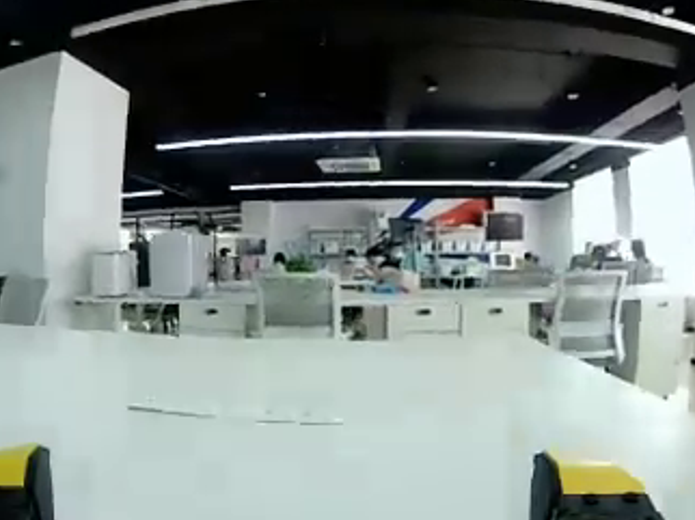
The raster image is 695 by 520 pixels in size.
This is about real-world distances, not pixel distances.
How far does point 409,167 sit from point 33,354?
4.793 m

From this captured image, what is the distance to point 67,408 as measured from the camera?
1.535ft

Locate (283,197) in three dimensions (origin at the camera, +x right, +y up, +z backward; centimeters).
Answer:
(-68.9, 68.6, -490.5)

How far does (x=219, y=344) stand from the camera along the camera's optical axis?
2.877 ft

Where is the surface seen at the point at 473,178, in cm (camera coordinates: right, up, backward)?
(151.4, 96.5, -520.8)

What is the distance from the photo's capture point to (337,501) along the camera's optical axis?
31.1cm

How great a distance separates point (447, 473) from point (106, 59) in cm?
402.2

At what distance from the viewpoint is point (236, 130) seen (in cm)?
462.3

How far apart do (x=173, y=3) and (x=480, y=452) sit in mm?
3181

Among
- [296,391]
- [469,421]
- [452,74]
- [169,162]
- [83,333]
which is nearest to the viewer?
[469,421]

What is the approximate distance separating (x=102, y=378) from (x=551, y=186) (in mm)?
5721

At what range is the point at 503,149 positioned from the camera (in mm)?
5171

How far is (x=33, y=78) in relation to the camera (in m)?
2.104

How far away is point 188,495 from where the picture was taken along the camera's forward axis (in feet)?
1.013

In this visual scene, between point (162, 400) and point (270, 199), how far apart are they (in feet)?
14.671

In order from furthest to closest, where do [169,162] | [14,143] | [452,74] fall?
[169,162] > [452,74] > [14,143]

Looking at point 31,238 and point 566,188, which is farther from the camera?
point 566,188

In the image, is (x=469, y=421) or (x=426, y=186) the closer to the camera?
(x=469, y=421)

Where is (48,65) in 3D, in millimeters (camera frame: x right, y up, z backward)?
(-1753, 1187, -2104)

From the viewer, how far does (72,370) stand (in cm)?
63.5

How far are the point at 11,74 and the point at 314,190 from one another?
3375mm

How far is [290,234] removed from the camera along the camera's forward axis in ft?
15.589

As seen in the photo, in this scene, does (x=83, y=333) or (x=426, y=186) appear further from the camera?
(x=426, y=186)
